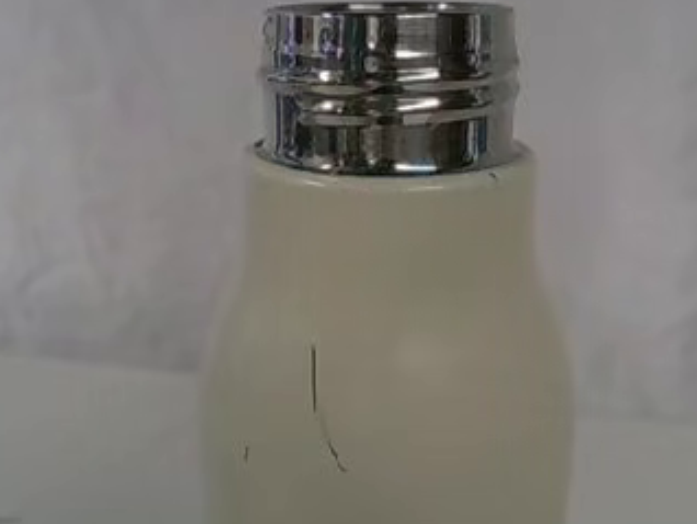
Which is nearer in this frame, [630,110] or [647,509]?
[647,509]

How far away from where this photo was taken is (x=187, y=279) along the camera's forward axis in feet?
1.919

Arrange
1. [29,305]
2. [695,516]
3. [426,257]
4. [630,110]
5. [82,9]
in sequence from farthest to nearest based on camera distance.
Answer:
[29,305] > [82,9] > [630,110] > [695,516] > [426,257]

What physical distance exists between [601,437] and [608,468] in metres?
0.031

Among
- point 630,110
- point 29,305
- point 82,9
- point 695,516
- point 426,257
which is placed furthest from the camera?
point 29,305

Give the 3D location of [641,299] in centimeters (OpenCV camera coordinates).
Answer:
(17.4, 2.3, 51.3)

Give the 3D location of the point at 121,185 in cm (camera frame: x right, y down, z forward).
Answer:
(-15.0, -5.0, 57.5)

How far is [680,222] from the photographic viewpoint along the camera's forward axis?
1.625 feet

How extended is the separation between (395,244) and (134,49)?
46.1 cm

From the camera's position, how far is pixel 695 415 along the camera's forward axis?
0.525 m

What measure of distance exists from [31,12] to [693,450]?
1.541ft

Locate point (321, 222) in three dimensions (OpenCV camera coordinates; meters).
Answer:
(-0.004, -0.005, 0.123)

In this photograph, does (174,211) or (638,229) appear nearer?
(638,229)

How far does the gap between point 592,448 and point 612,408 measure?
0.327 ft

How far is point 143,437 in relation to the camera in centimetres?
45.4

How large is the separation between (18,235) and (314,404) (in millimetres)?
533

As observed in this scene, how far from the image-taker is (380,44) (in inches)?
4.66

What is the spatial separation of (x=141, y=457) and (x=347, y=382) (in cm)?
34.0

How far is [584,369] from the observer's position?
0.533 m

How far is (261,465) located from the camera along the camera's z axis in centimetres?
13.4

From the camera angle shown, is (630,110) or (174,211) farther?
(174,211)

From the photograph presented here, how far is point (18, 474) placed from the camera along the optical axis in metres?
0.422

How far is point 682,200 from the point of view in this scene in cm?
49.2
